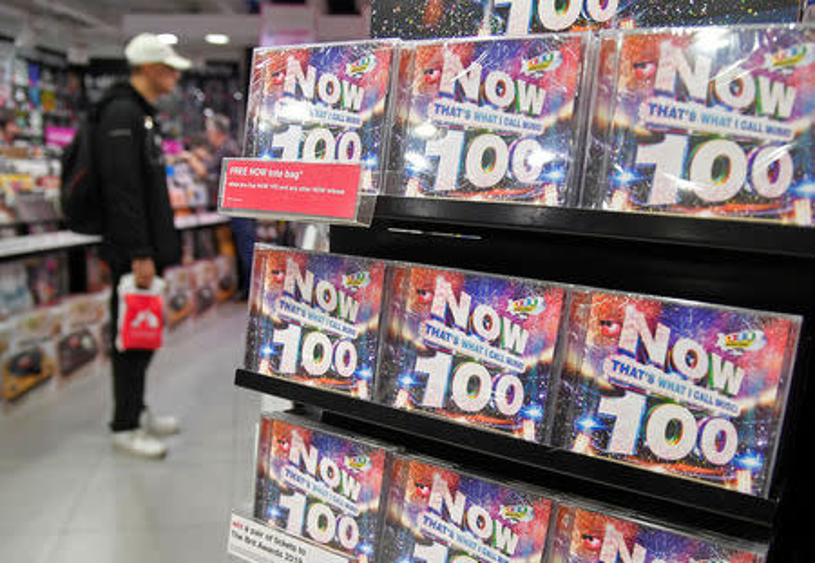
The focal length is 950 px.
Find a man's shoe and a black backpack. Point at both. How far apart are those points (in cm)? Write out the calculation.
Man's shoe: at (140, 444), depth ≈ 405.4 cm
Black backpack: at (82, 180), depth ≈ 380.8 cm
Difference in the image plane ≈ 111.4 cm
Depth difference = 405.4 − 380.8 = 24.6 cm
Distance = √(difference in the image plane² + depth difference²) = √(111.4² + 24.6²) = 114.1 cm
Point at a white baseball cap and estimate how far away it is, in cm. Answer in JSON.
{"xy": [153, 53], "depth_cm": 391.4}
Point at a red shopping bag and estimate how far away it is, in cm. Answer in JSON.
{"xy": [140, 315], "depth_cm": 381.6}
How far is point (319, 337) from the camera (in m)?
2.348
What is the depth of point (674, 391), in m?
2.083
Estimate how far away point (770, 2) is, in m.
2.226
